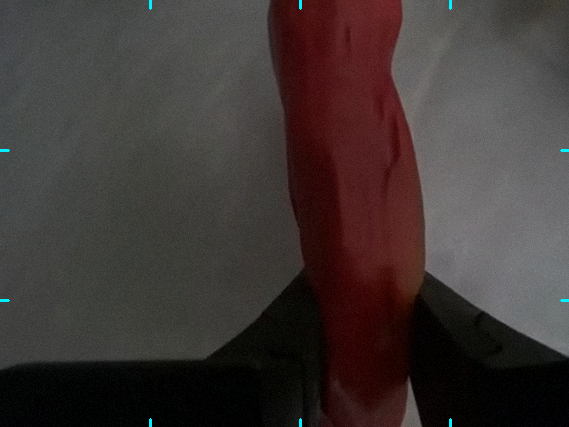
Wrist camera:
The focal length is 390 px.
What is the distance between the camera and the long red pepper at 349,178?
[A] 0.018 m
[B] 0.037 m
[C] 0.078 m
C
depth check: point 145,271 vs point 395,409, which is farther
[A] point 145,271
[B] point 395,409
A
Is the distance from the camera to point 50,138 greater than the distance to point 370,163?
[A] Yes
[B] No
A
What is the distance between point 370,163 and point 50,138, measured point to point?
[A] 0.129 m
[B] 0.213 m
A
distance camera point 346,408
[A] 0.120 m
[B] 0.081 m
B
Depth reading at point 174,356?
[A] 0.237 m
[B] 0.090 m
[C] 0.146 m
C
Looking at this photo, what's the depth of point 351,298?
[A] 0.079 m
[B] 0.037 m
A
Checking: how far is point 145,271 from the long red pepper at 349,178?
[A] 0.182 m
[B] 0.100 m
B
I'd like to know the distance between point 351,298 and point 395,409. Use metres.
0.030 m
